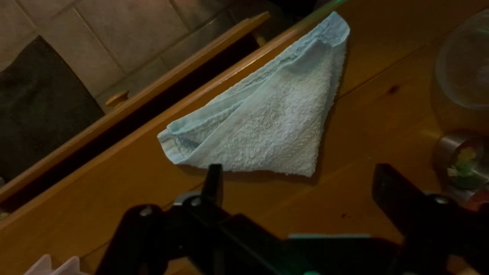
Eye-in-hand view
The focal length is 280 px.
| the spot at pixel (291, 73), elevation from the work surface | 1.5 centimetres. |
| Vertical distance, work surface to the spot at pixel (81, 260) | 0.0 centimetres. |
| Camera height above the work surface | 29.4 centimetres. |
